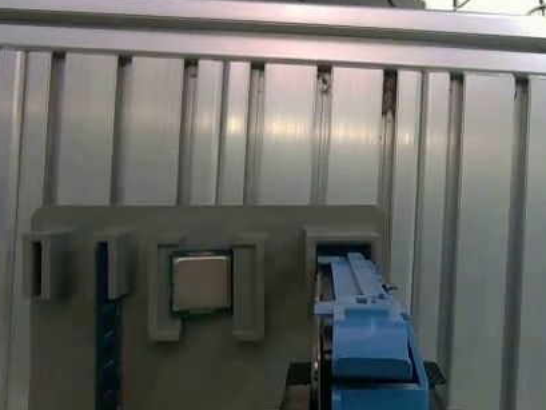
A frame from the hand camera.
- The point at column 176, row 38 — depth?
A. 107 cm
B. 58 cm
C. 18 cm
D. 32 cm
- D
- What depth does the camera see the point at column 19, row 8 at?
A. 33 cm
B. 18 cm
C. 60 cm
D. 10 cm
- A
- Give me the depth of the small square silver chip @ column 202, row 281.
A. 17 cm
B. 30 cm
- B
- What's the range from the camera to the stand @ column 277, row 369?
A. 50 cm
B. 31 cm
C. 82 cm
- B
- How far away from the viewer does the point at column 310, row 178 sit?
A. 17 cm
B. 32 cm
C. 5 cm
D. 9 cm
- B
